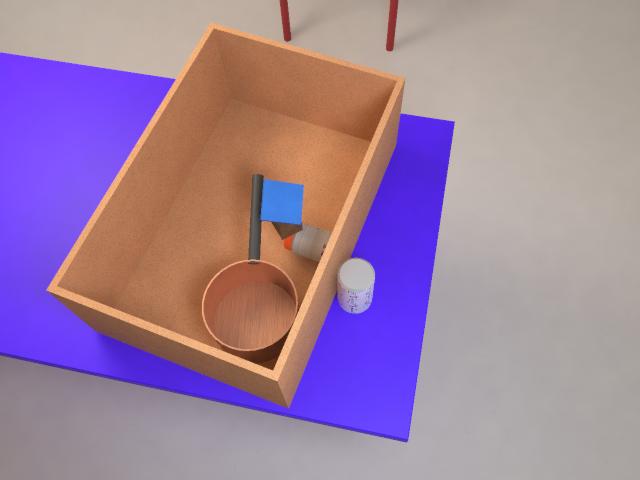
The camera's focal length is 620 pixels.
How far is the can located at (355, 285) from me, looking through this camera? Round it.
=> 108 centimeters.
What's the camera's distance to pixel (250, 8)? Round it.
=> 238 centimeters.
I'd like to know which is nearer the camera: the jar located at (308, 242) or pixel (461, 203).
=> The jar located at (308, 242).
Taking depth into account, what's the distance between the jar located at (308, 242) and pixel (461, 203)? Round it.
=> 95 centimeters.
